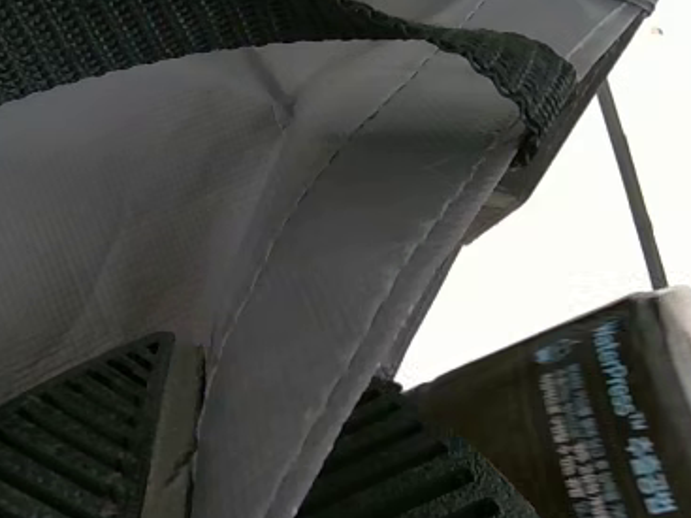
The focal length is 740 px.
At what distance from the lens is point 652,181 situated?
574 millimetres

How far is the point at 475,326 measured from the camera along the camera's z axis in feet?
1.455

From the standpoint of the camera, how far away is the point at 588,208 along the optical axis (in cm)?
52.7

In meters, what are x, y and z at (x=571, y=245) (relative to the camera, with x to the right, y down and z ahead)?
(0.149, -0.008, 0.507)

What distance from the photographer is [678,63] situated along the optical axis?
0.640 meters

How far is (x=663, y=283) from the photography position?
544 mm

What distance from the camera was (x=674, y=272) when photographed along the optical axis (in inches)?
21.84

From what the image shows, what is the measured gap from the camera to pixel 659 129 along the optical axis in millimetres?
599

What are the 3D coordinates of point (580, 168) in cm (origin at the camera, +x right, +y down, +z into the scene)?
(16.3, -6.3, 53.5)

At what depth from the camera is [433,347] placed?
42.4 cm

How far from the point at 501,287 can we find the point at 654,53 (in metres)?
0.287

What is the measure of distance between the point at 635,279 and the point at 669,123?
15.3 centimetres

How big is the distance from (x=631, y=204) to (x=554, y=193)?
2.99 inches

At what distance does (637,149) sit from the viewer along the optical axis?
57.6 cm

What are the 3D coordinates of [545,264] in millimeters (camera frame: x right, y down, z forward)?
(127, 4, 490)
